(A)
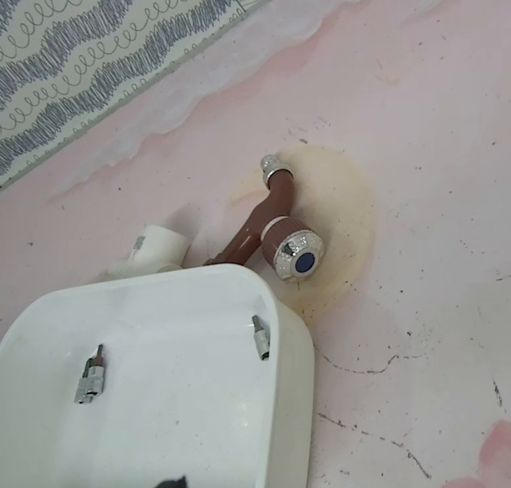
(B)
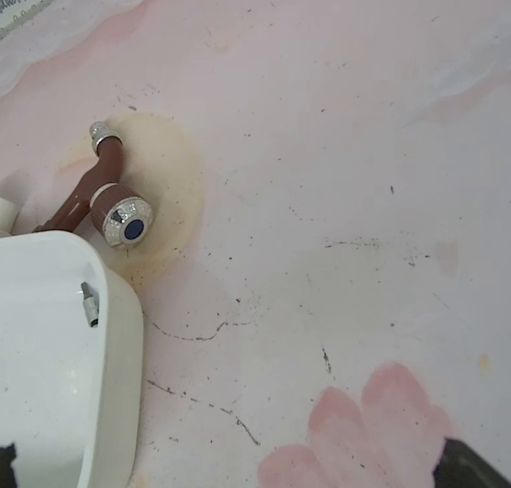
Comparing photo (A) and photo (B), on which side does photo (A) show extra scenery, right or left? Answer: Left
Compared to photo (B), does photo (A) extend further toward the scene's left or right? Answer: Left
